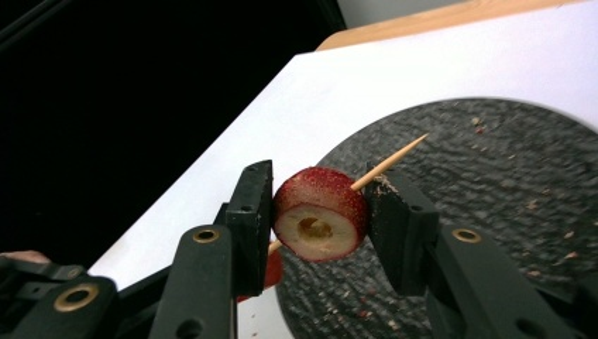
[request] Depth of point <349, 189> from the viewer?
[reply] 94 millimeters.
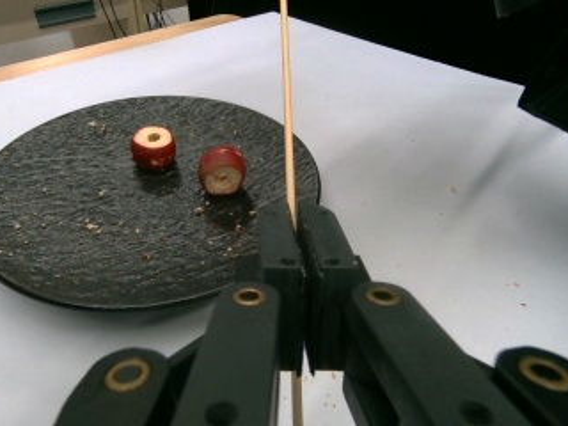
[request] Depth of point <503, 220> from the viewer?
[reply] 269 millimeters.
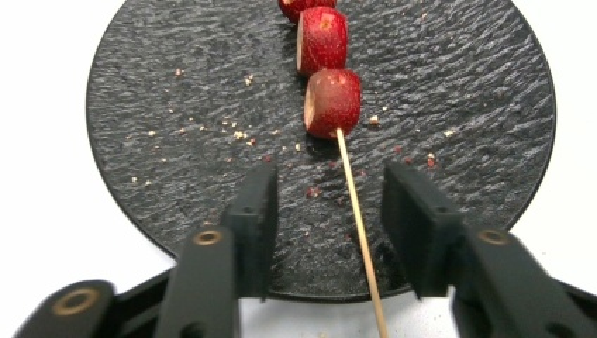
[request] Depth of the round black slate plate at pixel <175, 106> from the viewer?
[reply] 140 millimeters.
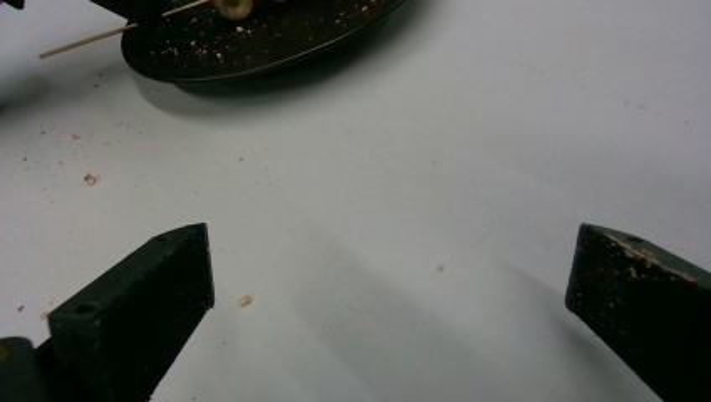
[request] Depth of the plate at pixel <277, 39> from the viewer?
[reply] 216 millimeters.
